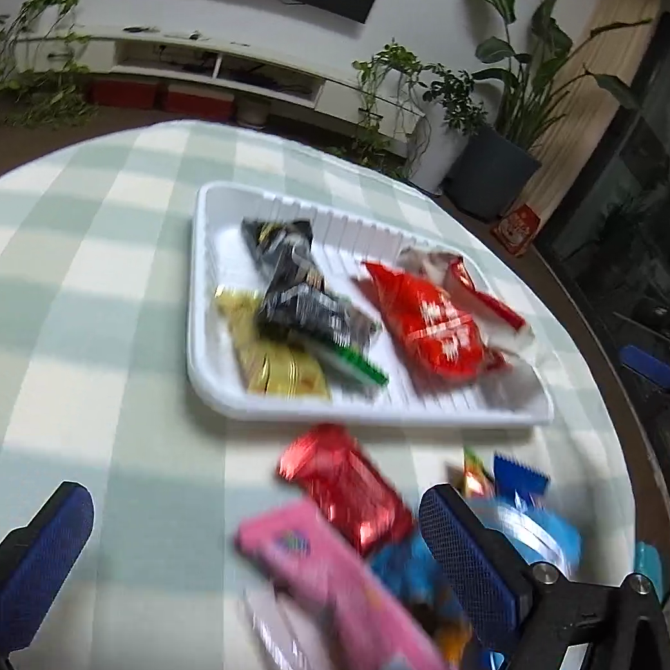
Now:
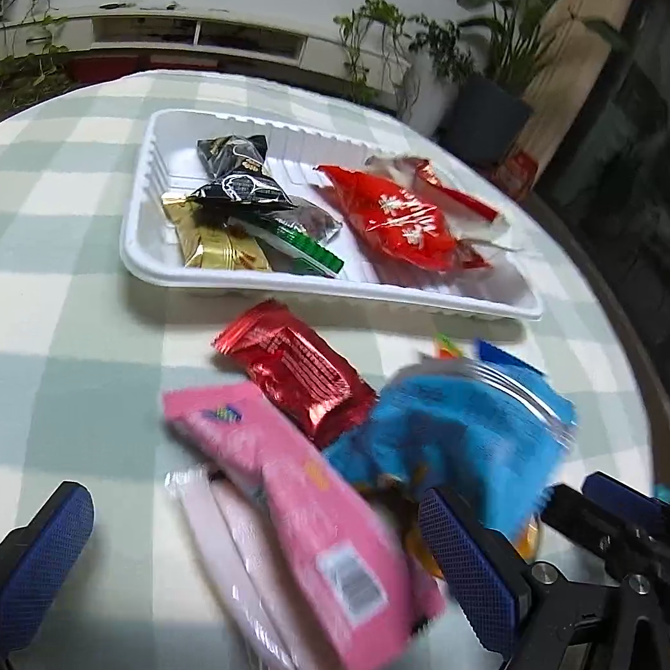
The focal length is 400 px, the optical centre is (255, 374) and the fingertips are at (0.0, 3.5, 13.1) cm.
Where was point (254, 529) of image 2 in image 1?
[316, 638]
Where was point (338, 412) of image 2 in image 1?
[383, 532]
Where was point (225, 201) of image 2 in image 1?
[290, 319]
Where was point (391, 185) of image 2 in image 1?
[429, 288]
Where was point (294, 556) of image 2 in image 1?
[358, 667]
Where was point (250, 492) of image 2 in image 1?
[316, 611]
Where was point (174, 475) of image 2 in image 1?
[245, 593]
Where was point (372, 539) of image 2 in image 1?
[414, 648]
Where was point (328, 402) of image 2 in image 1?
[375, 523]
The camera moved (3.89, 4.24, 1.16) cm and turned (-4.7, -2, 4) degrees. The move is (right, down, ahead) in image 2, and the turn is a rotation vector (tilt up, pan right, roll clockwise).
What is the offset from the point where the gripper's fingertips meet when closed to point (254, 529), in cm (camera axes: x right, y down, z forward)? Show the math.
In image 1: (316, 638)
Lens distortion: too large to triangulate
Estimated depth ≈ 14.1 cm
Right of the camera ≈ 0.0 cm
Down from the camera ≈ 5.8 cm
Offset = (right, down, depth) - fingertips = (0.0, 5.8, 14.1) - (0.0, 3.5, 13.1) = (0.0, 2.3, 1.0) cm
Would the fingertips close on that exact spot? no
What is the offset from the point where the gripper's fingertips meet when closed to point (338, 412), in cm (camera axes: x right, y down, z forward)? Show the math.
In image 1: (383, 532)
Lens distortion: too large to triangulate
Estimated depth ≈ 17.5 cm
Right of the camera = (x - centre x) * depth / focal length = (338 - 255) * 17.5 / 400 = 3.6 cm
Down from the camera = (y - centre y) * depth / focal length = (412 - 374) * 17.5 / 400 = 1.7 cm
Offset = (right, down, depth) - fingertips = (3.6, 1.7, 17.5) - (0.0, 3.5, 13.1) = (3.6, -1.8, 4.4) cm
Would the fingertips close on that exact spot? no
